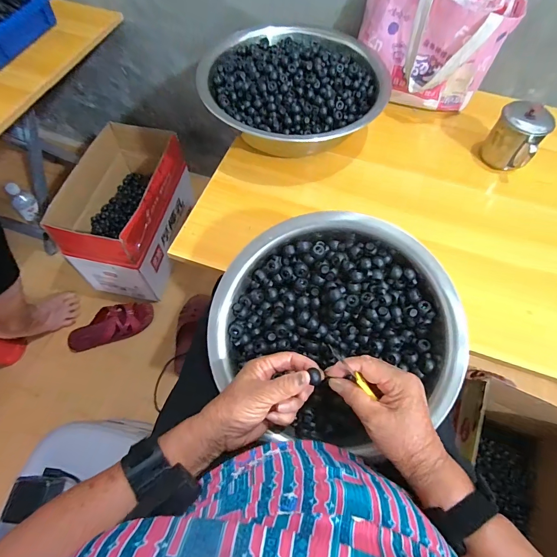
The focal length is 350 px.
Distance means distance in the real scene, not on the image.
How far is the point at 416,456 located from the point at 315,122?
511 mm

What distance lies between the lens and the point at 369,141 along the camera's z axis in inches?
29.70

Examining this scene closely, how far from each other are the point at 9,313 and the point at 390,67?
3.262ft

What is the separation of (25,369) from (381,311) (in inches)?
37.20

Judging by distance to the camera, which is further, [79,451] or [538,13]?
[538,13]

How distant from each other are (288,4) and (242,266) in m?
0.66

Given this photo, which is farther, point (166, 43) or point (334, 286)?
point (166, 43)

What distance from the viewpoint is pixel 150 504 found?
0.29m

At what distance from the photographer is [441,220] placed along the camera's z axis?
2.475 ft

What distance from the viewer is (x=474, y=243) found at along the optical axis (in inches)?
27.84

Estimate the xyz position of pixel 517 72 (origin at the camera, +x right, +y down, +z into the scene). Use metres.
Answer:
(0.484, -0.417, 0.701)

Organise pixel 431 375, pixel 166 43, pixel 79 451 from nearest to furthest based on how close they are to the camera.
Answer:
pixel 431 375
pixel 79 451
pixel 166 43

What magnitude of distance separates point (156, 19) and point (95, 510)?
1.02 m

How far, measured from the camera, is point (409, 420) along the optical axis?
321mm

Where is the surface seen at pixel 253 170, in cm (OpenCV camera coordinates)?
(-4.8, -20.9, 66.8)

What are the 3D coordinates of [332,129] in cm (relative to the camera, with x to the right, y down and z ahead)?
(9.3, -25.5, 59.3)

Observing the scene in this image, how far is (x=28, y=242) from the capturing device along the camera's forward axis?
1083 millimetres

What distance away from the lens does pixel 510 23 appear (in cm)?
55.2

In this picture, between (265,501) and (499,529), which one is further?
(499,529)

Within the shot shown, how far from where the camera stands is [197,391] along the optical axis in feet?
1.52

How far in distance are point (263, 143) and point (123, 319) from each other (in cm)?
62.6

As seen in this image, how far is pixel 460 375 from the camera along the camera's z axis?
379 millimetres

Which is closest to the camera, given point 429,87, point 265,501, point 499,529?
point 265,501
